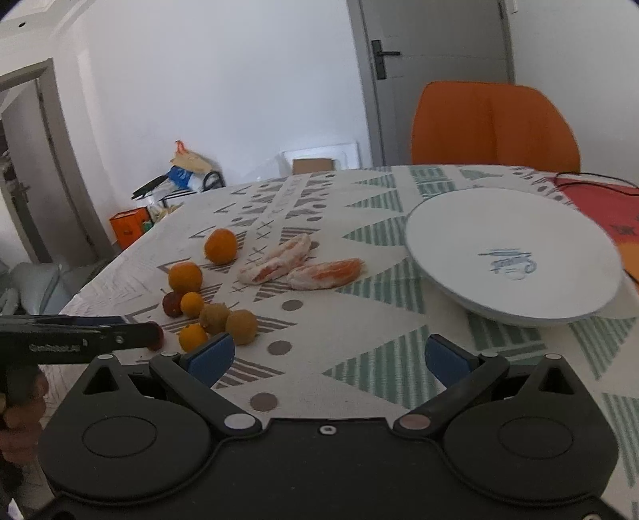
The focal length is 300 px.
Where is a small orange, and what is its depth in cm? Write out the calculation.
Position in the image: (220, 248)
Edges: (221, 228), (221, 265)
Size in the image = 265 − 228 = 37 px
True size ≈ 4.2 cm
Depth = focal length × true size ÷ size in the image = 300 × 4.2 ÷ 37 = 34.1 cm
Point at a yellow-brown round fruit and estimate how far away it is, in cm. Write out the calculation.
Position in the image: (240, 322)
Edges: (241, 309), (241, 345)
Size in the image = 345 − 309 = 36 px
True size ≈ 2.8 cm
Depth = focal length × true size ÷ size in the image = 300 × 2.8 ÷ 36 = 23.3 cm
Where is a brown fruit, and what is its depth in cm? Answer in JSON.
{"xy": [171, 300], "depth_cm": 26.3}
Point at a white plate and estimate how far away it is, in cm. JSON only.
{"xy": [518, 257], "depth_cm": 24.5}
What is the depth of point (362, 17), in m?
1.201
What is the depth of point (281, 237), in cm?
35.8
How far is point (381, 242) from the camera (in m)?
0.308
